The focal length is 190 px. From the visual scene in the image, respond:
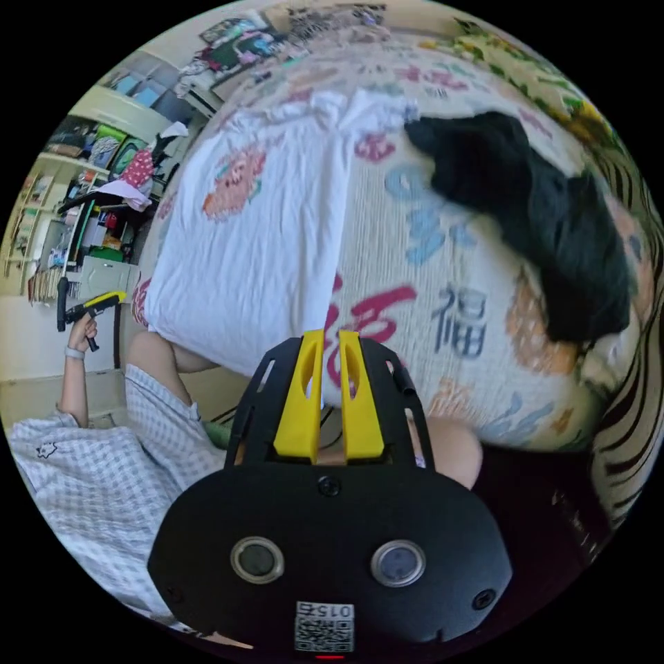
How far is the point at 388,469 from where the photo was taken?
1.88 inches

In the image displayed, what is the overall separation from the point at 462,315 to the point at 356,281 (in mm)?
161

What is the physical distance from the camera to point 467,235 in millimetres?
228

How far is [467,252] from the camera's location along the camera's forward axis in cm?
23.1

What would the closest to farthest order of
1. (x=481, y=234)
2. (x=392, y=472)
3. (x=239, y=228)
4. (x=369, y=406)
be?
(x=392, y=472) < (x=369, y=406) < (x=481, y=234) < (x=239, y=228)

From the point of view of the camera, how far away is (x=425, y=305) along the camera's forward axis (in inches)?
9.95

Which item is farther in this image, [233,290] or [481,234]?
[233,290]

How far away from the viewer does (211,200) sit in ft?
1.251

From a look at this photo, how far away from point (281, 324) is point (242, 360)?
0.461ft

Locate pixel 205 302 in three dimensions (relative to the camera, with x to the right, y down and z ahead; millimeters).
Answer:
(-292, -80, 383)

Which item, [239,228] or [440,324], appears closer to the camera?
[440,324]

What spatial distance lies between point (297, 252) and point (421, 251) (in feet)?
0.655

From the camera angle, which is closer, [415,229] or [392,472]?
[392,472]

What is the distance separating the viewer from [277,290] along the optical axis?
0.323 metres

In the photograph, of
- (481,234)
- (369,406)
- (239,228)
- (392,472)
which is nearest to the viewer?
(392,472)

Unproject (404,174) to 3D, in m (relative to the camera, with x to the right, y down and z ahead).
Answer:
(0.119, -0.272, 0.244)

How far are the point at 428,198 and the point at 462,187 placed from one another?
5.9cm

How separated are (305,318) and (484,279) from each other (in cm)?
28.4

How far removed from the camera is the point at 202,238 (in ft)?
1.280

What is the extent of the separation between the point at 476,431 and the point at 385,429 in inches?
12.73

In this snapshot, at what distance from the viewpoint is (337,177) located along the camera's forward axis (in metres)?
0.278

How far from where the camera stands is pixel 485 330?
0.751 feet

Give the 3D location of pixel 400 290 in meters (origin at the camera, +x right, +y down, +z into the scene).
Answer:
(0.096, -0.067, 0.261)
